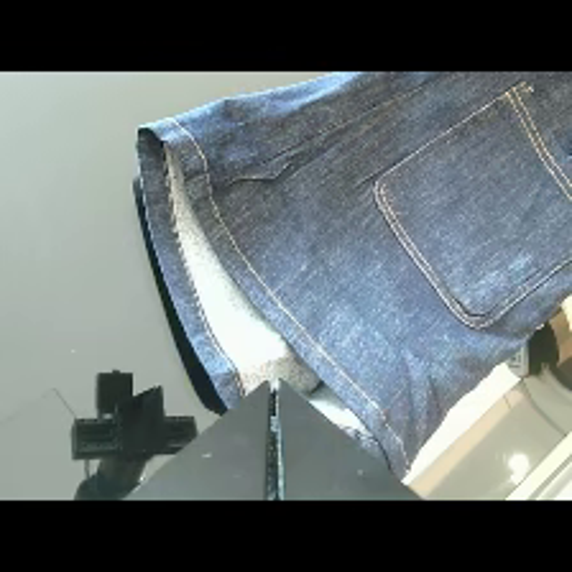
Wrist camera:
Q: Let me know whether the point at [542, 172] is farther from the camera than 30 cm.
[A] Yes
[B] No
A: A
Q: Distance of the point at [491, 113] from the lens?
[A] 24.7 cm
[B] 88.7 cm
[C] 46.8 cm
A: C
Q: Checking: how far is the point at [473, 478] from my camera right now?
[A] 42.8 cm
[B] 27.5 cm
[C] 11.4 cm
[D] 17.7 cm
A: A
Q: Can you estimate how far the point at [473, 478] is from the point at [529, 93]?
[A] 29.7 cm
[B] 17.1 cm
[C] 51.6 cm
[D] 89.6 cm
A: A
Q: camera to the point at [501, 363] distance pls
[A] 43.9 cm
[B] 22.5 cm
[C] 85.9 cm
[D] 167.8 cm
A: A
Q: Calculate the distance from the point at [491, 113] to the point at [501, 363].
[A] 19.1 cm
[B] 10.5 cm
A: A
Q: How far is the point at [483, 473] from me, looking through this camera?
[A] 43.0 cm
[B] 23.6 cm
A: A
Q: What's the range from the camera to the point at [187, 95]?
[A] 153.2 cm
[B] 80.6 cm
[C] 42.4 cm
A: C
